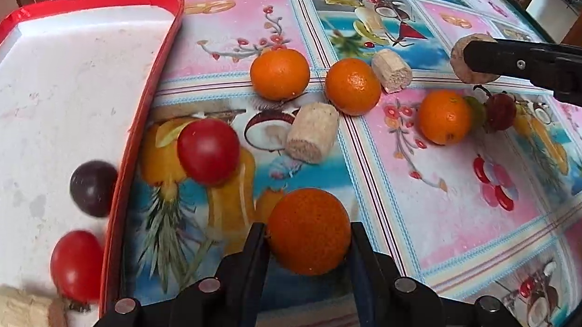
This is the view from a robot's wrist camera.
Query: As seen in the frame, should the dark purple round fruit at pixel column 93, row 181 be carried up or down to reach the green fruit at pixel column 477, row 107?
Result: up
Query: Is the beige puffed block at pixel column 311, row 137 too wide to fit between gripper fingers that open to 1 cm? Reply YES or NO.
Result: YES
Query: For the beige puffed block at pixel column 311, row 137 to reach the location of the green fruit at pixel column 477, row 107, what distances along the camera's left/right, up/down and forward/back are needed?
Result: right 12.2 cm, up 2.6 cm, forward 4.3 cm
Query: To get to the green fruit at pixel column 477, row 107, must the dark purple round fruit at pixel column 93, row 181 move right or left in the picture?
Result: right
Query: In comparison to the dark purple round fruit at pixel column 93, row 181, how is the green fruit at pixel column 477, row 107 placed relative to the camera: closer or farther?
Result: farther
